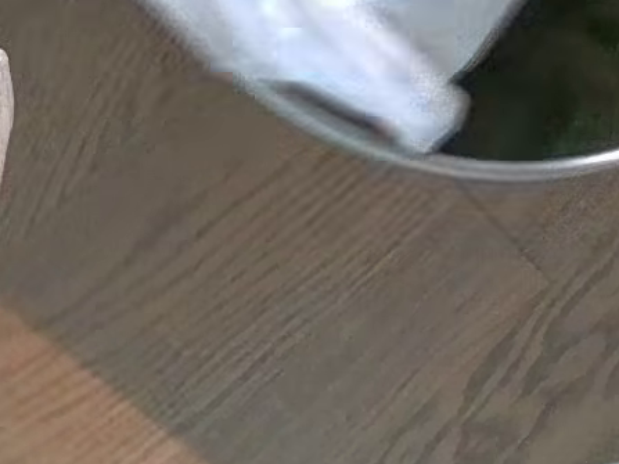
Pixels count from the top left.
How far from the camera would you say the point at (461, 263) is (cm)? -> The camera is 62.4 cm from the point at (461, 263).
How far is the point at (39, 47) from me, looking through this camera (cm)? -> It's about 48.6 cm away.
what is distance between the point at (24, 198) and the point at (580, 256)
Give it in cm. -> Somewhere around 38.2 cm.
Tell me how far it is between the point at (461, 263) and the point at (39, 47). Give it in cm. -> Somewhere around 31.5 cm.
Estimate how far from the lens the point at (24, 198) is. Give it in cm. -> Around 52.1 cm.
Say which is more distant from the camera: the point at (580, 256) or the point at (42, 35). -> The point at (580, 256).
